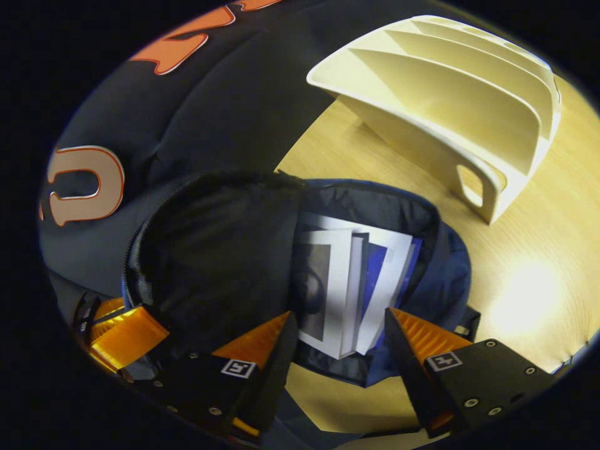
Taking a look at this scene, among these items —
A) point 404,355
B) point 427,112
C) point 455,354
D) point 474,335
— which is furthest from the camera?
point 427,112

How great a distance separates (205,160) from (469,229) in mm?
500

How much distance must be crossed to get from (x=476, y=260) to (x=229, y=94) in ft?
1.673

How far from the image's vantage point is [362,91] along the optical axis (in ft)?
0.629

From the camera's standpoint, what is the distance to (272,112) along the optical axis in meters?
0.374

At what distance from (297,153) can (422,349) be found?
45.9cm

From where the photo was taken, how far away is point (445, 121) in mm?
185

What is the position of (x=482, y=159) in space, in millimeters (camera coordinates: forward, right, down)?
(156, 216, -97)

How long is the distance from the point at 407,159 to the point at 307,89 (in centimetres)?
28.9

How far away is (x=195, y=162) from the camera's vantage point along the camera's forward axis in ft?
1.243

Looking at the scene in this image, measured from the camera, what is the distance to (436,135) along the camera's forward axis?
86 mm

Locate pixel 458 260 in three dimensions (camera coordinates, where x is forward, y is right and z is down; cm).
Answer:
(17.0, 17.5, 4.5)

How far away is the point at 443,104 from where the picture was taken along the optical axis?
16.3 cm

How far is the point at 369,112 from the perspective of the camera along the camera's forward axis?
0.485 ft

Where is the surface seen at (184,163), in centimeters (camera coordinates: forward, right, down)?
(36.4, -25.6, -14.9)

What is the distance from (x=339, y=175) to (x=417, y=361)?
323 millimetres

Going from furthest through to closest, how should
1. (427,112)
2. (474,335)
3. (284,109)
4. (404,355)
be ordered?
(284,109)
(427,112)
(474,335)
(404,355)

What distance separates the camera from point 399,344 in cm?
8.9

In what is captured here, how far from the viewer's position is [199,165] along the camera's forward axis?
1.278ft

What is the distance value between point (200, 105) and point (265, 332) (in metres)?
0.411

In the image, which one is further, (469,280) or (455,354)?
(469,280)

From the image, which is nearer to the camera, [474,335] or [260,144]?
[474,335]

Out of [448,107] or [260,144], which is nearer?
[448,107]
